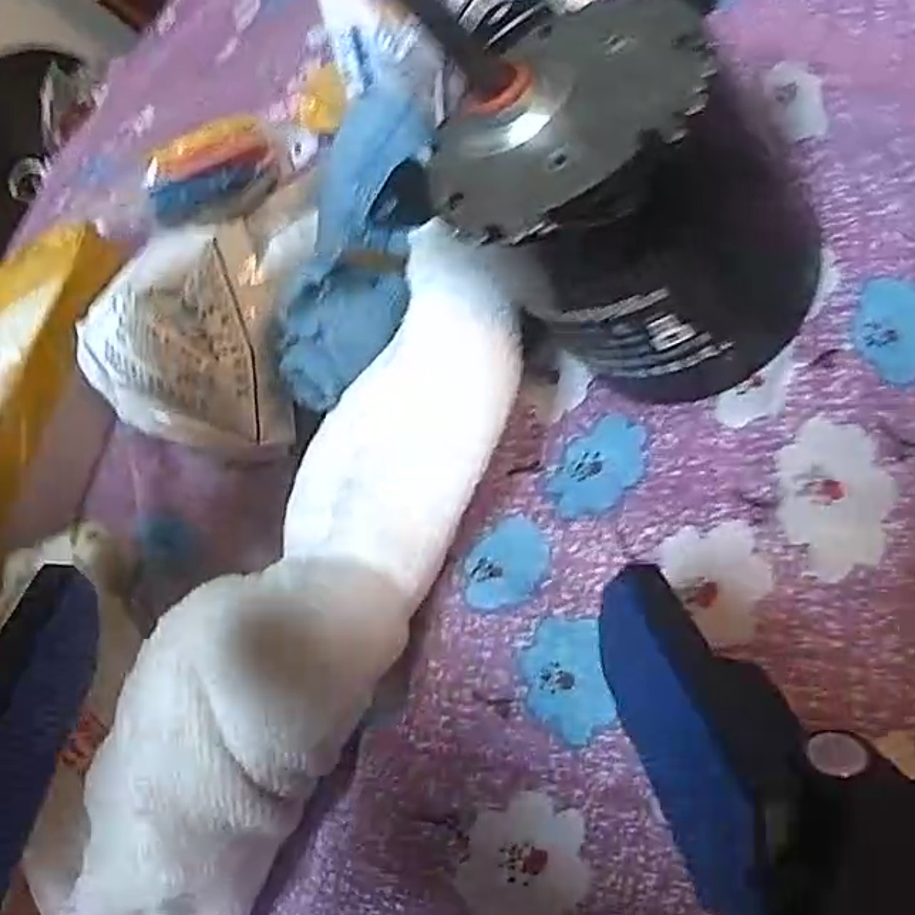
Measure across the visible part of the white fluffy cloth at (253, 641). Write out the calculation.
Actual size ~ 3.9 cm
Edge pixels: (181, 601), (367, 706)
Size in the image = sqrt((367 - 181)**2 + (706 - 601)**2) = 214 px
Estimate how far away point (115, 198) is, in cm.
46.2
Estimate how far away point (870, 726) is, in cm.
9.8
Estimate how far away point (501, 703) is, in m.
0.144
